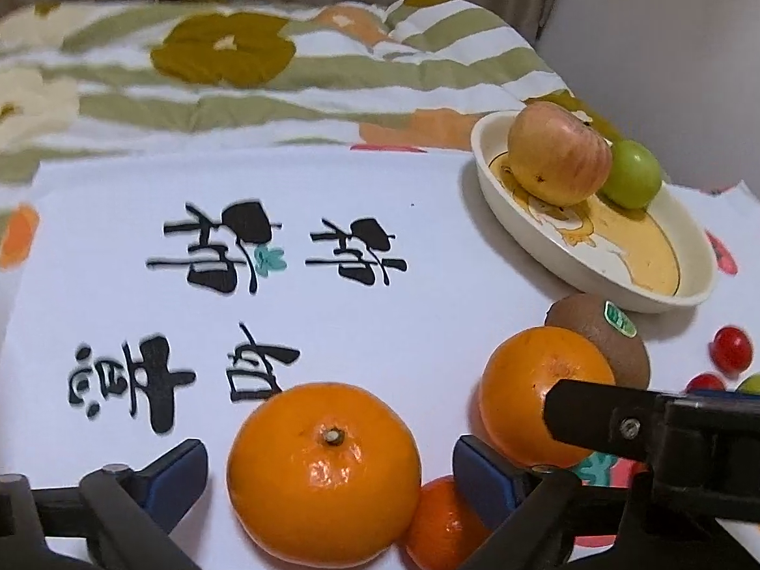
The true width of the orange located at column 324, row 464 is 5.9 cm.
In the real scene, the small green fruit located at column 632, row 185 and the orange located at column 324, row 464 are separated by 32.1 cm, point to point.
